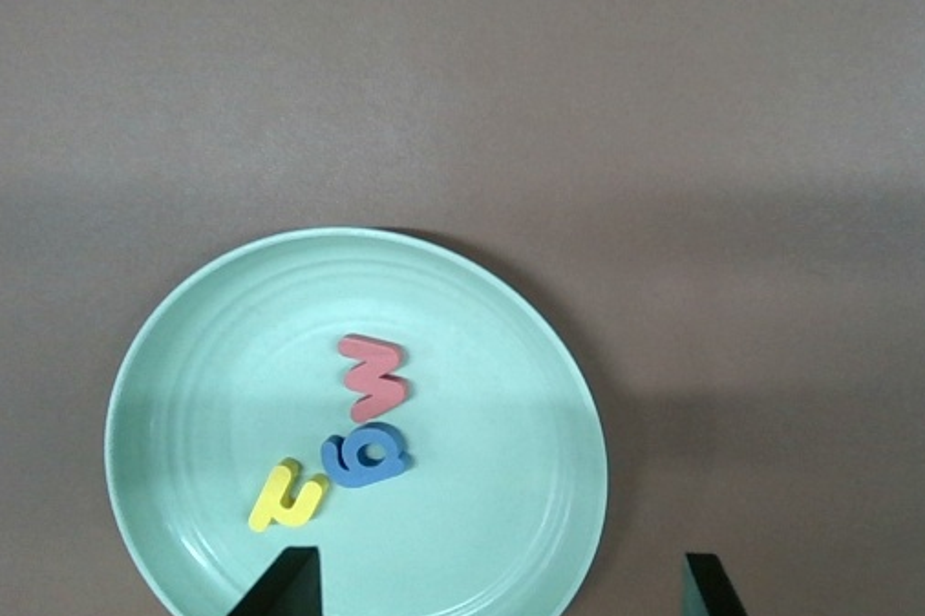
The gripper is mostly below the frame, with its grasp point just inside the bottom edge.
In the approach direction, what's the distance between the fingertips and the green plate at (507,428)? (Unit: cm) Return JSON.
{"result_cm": 13}
